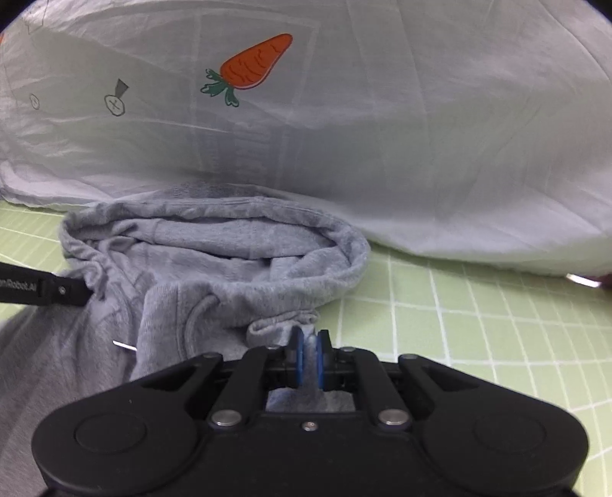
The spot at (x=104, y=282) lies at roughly 0.166 m from the camera.
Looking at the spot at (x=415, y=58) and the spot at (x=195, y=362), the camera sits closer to the spot at (x=195, y=362).
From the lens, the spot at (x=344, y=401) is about 0.130 m away.
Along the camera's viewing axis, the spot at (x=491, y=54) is 0.114 m out.
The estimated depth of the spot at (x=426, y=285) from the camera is 0.224 m.
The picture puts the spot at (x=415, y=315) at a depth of 0.198 m.
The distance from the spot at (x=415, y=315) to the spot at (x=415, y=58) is 0.177 m.
